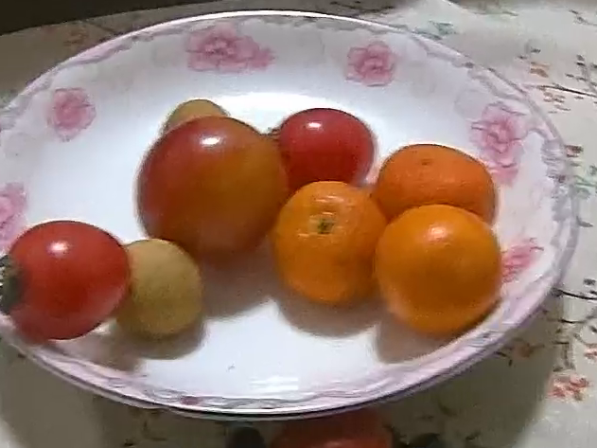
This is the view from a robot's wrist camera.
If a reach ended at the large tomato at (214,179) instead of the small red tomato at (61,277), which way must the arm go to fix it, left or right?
Left
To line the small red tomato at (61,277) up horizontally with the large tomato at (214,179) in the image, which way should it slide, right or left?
Right
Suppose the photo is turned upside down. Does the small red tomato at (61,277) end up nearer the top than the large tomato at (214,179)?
Yes
